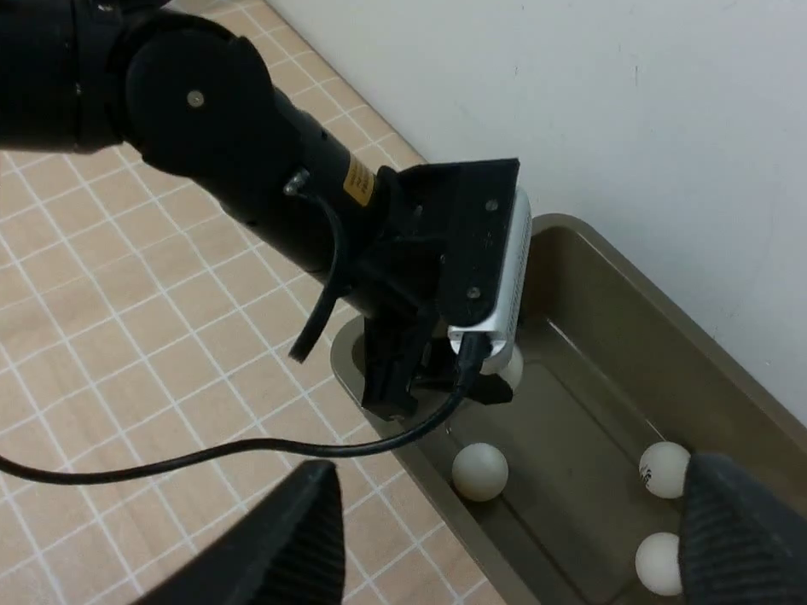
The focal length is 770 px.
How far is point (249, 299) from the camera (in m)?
0.634
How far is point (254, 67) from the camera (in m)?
0.289
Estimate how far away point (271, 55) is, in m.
0.804
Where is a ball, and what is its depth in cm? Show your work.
Position in the image: (478, 471)
Opposite edges: (479, 443), (479, 501)
Size in the image = 501 - 443 = 58 px
Physical size: about 4.1 cm
Distance = focal length * physical size / size in the image = 770 * 4.1 / 58 = 54.4 cm
